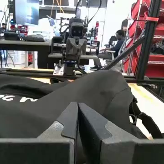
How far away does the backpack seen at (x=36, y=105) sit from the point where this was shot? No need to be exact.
Approx. 27 cm
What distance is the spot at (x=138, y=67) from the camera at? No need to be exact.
Approx. 77 cm
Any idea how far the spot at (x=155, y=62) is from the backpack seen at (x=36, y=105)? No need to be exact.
Approx. 203 cm
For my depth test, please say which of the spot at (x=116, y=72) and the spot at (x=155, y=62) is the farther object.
The spot at (x=155, y=62)
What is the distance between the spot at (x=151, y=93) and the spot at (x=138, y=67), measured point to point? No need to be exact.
Approx. 15 cm
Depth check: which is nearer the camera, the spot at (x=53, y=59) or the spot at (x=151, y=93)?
The spot at (x=151, y=93)
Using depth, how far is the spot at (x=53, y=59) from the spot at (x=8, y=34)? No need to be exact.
Approx. 40 cm
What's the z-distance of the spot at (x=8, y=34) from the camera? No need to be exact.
Approx. 105 cm
